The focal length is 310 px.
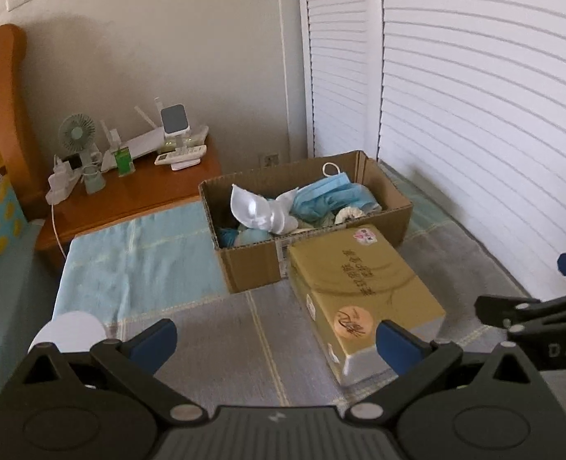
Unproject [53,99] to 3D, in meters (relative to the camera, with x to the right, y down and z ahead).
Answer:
(-0.694, -0.416, 0.679)

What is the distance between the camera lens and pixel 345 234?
295mm

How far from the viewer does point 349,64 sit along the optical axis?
2.070ft

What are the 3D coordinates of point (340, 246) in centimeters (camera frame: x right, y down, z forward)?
(5.3, 1.5, 28.1)

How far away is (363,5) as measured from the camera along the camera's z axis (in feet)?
1.590

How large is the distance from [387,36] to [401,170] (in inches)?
9.67

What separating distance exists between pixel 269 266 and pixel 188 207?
0.703 ft

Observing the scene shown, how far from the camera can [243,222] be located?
0.312 m

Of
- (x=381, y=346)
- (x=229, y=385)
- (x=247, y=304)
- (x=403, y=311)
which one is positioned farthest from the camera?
(x=247, y=304)

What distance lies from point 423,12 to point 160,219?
0.507m

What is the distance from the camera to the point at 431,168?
43.9cm

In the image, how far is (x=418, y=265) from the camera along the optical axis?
0.330 meters

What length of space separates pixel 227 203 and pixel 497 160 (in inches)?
13.97

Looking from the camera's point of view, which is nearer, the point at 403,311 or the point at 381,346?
the point at 381,346

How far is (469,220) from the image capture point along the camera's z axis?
1.254 ft

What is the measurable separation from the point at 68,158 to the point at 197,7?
1.911ft

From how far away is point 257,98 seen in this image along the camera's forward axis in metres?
0.924

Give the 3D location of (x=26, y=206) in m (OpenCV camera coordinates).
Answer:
(-0.705, -0.078, 0.627)

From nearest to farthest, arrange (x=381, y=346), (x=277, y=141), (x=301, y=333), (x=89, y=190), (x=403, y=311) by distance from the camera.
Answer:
1. (x=381, y=346)
2. (x=403, y=311)
3. (x=301, y=333)
4. (x=89, y=190)
5. (x=277, y=141)

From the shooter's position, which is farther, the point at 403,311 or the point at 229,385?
the point at 229,385

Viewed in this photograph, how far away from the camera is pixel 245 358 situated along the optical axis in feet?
0.858

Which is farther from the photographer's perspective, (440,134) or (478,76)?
(440,134)

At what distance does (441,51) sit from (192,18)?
717mm
